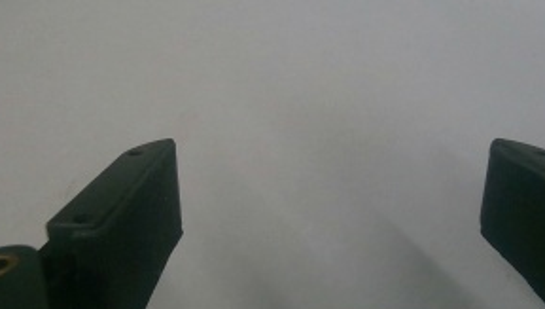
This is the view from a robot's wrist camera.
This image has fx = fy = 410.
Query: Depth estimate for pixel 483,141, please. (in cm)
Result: 13.6 cm
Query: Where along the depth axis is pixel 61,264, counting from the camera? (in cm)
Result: 6.3 cm
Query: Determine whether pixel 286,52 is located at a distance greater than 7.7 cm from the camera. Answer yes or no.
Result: Yes
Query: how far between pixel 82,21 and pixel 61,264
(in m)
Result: 0.166 m
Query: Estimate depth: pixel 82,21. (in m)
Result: 0.196 m
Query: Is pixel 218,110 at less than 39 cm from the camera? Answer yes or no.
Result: Yes
